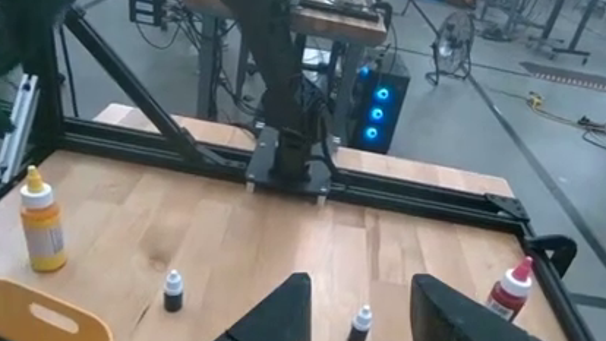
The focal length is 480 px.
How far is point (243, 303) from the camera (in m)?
0.521
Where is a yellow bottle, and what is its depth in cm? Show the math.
Pixel: (41, 221)
Edge pixels: (32, 165), (49, 271)
Size in pixels = √((49 − 32)² + (271 − 165)²) = 107 px
Actual size ≈ 11.3 cm
Distance from the camera = focal length × actual size / size in pixels = 480 × 11.3 / 107 = 50.7 cm
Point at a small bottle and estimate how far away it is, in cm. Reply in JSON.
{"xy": [510, 293], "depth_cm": 48.8}
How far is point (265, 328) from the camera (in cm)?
7.7
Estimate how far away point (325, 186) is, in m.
0.713
